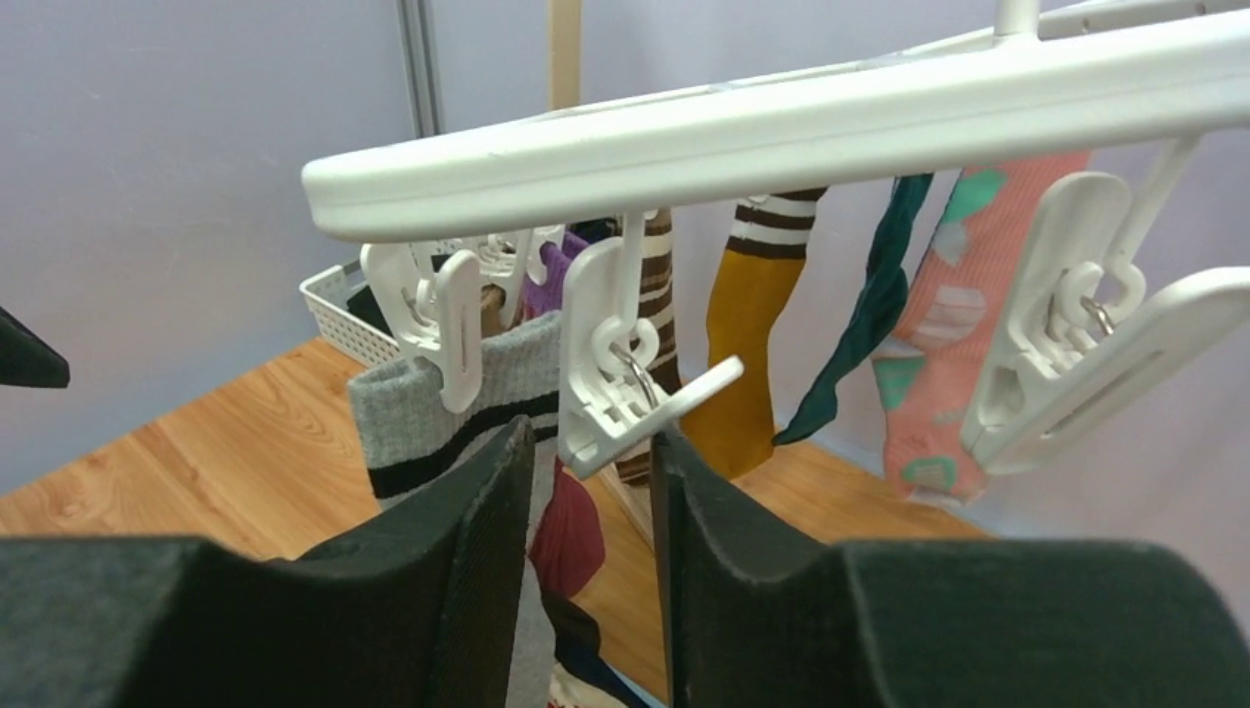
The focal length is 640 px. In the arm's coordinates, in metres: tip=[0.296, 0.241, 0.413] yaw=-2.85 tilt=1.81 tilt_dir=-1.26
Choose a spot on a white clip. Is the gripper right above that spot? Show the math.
White clip: pixel (618, 409)
Spot straight below the gripper: below the image
Gap right in the image ~ 0.004 m
Gap up in the image ~ -0.023 m (as if seen from straight overhead; perspective puts the point's pixel above the landing spot)
Image right, in the arm's axes = (cos(yaw), sin(yaw)) = (cos(-2.85), sin(-2.85)) = (-0.958, -0.287)
Image up, in the arm's axes = (-sin(yaw), cos(yaw)) = (0.287, -0.958)
Move = gap right * image right + gap up * image up = 0.004 * (-0.958, -0.287) + (-0.023) * (0.287, -0.958) = (-0.010, 0.021) m
Target = tip + move = (0.296, 0.241) + (-0.010, 0.021) = (0.286, 0.262) m
Distance to move = sqrt((-0.010)**2 + 0.021**2) = 0.023 m
Lined up (within 0.02 m)? 0.023 >= 0.02, so no
